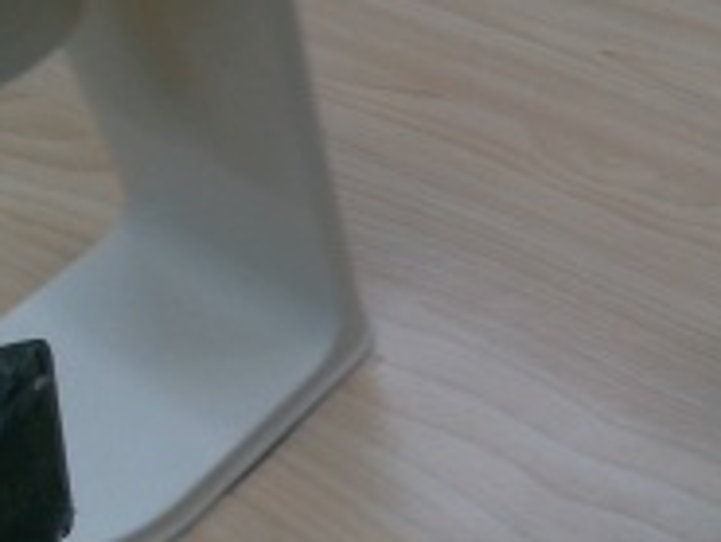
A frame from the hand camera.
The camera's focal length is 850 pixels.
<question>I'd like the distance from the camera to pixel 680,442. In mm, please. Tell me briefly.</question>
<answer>That's 227 mm.</answer>
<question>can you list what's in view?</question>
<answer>a silvery-grey stand, a dark blocky thing at the left edge and a light wood-grain surface.</answer>
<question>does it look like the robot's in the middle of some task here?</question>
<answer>no clear task shows, the camera is just looking down at a tabletop.</answer>
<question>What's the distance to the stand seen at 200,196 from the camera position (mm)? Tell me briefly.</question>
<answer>About 251 mm from the camera.</answer>
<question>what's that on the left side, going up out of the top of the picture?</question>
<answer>a smooth silvery-grey stand</answer>
